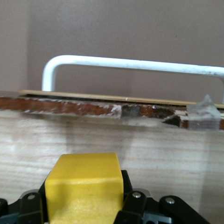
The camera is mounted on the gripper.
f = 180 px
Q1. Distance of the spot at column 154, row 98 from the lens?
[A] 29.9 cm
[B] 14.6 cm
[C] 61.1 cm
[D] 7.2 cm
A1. A

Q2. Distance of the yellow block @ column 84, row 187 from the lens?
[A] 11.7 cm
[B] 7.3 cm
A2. A

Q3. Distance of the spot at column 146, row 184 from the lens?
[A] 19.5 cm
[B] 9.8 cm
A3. A

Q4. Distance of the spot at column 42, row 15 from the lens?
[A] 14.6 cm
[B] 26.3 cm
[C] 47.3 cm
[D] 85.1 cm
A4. B

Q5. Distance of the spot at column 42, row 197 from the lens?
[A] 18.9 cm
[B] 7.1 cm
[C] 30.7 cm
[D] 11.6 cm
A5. D

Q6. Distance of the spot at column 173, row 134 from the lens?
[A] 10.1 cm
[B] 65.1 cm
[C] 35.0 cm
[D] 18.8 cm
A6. D

